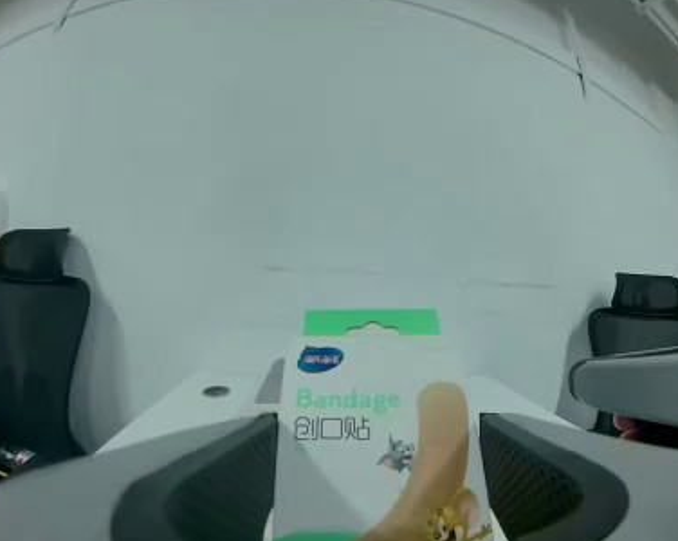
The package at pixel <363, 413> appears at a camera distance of 3.2 inches.
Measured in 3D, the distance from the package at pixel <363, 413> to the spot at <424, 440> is 0.9 inches.
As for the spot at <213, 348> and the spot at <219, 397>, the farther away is the spot at <213, 348>.
